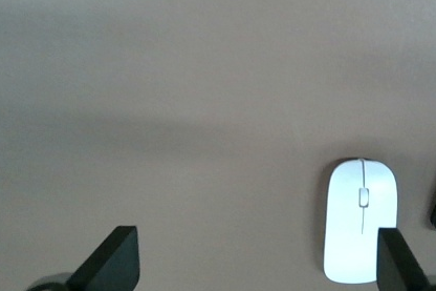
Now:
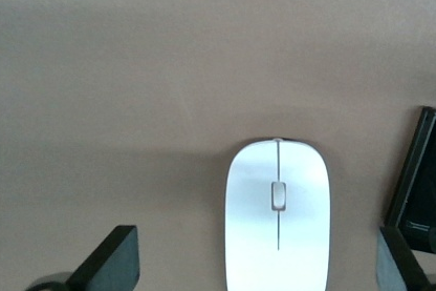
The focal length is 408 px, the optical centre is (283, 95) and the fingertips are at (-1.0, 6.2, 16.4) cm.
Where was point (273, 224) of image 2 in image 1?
[359, 217]
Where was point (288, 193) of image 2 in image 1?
[370, 196]
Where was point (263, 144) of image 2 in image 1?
[353, 162]
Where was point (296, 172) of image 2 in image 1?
[375, 183]
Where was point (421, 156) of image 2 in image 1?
out of view
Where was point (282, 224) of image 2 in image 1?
[365, 217]
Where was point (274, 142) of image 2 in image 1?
[360, 161]
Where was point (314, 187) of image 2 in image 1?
[387, 193]
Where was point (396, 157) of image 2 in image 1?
out of view
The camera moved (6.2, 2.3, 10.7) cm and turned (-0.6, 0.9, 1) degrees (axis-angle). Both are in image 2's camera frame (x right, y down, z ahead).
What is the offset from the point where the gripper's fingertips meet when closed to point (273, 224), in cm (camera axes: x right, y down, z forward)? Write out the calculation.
Match in image 1: (359, 217)
Lens distortion: small
Corrected for the turn = (359, 217) rotated by (0.6, -0.9, -1) degrees = (354, 211)
Shift in x = 354 - 273 = 81 px
Pixels from centre = 354 - 283 = 71 px
Depth = (focal length · move right - pixels from centre · move ahead) / shift = (408 · 6.2 - 71 · 10.7) / 81 = (2529.6 - 759.7) / 81 = 1769.9 / 81 = 21.9 cm
Right of the camera = (x - centre x) · depth / focal length = (273 - 283) · 21.9 / 408 = -0.5 cm
Down from the camera = (y - centre y) · depth / focal length = (224 - 95) · 21.9 / 408 = 6.9 cm
Offset = (right, down, depth) - fingertips = (-0.5, 6.9, 21.9) - (-1.0, 6.2, 16.4) = (0.5, 0.7, 5.5) cm
Between the fingers? no
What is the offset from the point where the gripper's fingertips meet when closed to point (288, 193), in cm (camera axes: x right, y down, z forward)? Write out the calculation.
Match in image 1: (370, 196)
Lens distortion: small
Corrected for the turn = (370, 196) rotated by (0.6, -0.9, -1) degrees = (365, 190)
Shift in x = 365 - 288 = 77 px
Pixels from centre = 365 - 283 = 82 px
Depth = (focal length · move right - pixels from centre · move ahead) / shift = (408 · 6.2 - 82 · 10.7) / 77 = (2529.6 - 877.4) / 77 = 1652.2 / 77 = 21.5 cm
Right of the camera = (x - centre x) · depth / focal length = (288 - 283) · 21.5 / 408 = 0.3 cm
Down from the camera = (y - centre y) · depth / focal length = (193 - 95) · 21.5 / 408 = 5.2 cm
Offset = (right, down, depth) - fingertips = (0.3, 5.2, 21.5) - (-1.0, 6.2, 16.4) = (1.3, -1.0, 5.1) cm
Between the fingers? no
